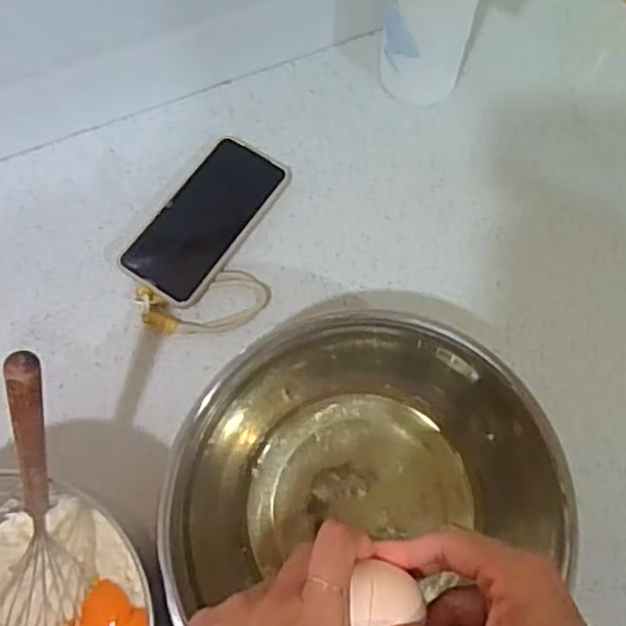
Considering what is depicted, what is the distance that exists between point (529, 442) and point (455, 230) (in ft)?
0.740

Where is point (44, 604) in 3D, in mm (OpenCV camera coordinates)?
(-193, 209, 518)

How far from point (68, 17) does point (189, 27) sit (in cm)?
10.3

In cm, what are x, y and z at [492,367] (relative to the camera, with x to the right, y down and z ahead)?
(13.2, 3.8, 48.9)

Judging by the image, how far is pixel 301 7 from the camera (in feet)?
2.023

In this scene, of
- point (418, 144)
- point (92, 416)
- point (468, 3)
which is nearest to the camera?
point (468, 3)

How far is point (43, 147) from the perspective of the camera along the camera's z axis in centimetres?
66.1

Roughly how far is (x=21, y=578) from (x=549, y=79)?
0.653 meters

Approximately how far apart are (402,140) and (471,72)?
112mm

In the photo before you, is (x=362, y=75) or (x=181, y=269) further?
(x=362, y=75)

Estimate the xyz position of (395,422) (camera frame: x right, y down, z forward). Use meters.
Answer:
(0.072, 0.092, 0.583)

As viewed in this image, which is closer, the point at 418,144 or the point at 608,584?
the point at 608,584

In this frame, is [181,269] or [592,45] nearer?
[181,269]

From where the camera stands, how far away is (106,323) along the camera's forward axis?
619 millimetres

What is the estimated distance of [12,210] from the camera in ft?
2.115

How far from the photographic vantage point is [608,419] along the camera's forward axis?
1.921ft

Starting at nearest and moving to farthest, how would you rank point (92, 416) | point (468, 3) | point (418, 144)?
point (468, 3)
point (92, 416)
point (418, 144)

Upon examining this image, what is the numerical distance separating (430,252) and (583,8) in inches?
13.44

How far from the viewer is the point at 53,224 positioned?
642mm

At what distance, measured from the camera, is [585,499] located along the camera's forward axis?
570 millimetres

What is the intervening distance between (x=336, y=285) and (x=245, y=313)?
0.087 m

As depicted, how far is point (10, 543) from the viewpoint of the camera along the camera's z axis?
1.816ft

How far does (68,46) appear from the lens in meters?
0.568
